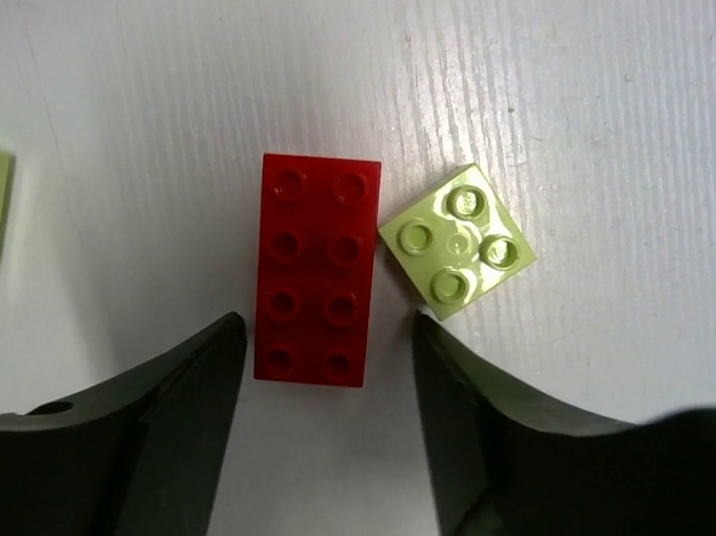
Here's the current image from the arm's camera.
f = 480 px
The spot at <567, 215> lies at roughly 14 centimetres from the camera.
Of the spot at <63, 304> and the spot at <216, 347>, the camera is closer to the spot at <216, 347>.
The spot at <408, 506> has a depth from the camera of 16 centimetres.
